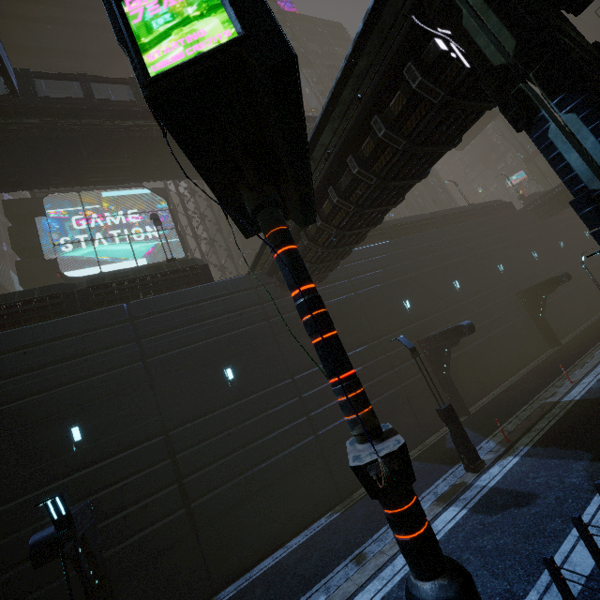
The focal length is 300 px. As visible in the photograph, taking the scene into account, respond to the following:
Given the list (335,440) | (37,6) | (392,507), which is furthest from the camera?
(37,6)

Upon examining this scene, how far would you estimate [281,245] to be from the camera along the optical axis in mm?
3049

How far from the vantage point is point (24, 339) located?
1165 centimetres

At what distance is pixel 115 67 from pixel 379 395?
4503 cm

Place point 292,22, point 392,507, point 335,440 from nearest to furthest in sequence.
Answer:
point 392,507
point 335,440
point 292,22

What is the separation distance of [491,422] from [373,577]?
10.1 meters

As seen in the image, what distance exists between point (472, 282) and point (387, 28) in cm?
2059

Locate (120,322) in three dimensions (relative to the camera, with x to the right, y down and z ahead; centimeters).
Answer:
(-788, 97, 1316)

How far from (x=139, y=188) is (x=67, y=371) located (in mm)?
21077

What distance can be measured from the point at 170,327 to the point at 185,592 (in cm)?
986

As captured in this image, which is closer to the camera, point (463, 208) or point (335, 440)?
point (335, 440)

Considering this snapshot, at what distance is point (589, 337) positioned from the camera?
2169cm

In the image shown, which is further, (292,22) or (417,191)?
(292,22)

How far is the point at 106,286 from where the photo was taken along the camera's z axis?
1408 cm

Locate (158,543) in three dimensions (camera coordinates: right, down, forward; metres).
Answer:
(-5.08, 8.76, 10.80)

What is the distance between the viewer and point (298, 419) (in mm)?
14391

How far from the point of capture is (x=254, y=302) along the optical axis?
51.7ft

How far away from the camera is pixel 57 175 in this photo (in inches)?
745

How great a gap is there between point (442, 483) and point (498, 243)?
22.5m

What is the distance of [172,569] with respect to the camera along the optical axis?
10.8m

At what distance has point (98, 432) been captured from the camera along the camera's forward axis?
11547 mm

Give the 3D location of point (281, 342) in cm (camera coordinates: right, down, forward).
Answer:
(-96, 223, 1568)

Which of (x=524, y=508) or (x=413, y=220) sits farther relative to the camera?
(x=413, y=220)
